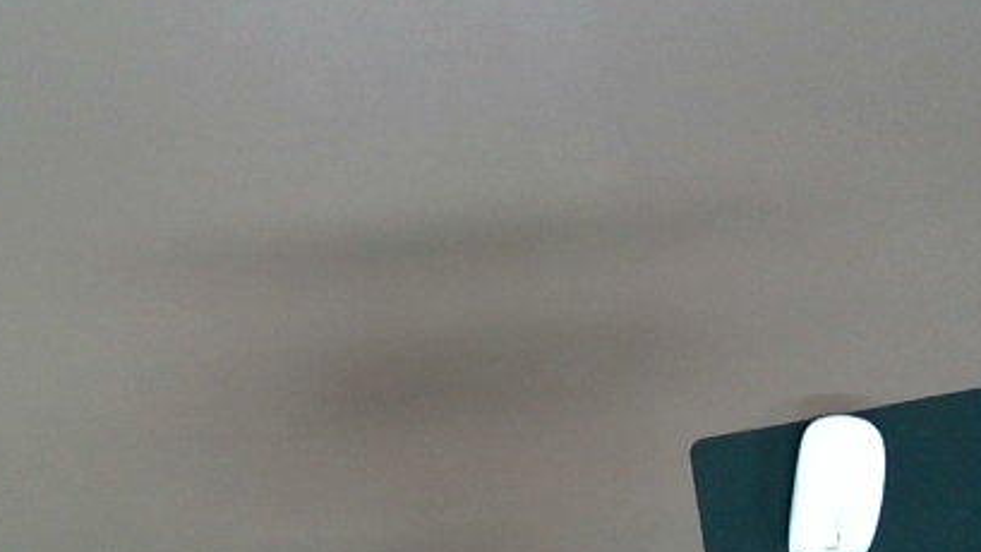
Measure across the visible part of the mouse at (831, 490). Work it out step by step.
Physical span: about 5.8 cm
Edge pixels: (795, 487), (881, 495)
Apparent span = sqrt((881 - 795)^2 + (495 - 487)^2) = 86 px
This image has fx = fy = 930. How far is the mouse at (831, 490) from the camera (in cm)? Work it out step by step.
Distance from the camera = focal length * physical span / apparent span = 930 * 5.8 / 86 = 62.7 cm
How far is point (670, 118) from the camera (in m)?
0.58
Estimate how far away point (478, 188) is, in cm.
58.9
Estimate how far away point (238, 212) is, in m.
0.59
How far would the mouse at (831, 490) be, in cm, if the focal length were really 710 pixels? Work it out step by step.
Distance from the camera = focal length * physical span / apparent span = 710 * 5.8 / 86 = 47.9 cm
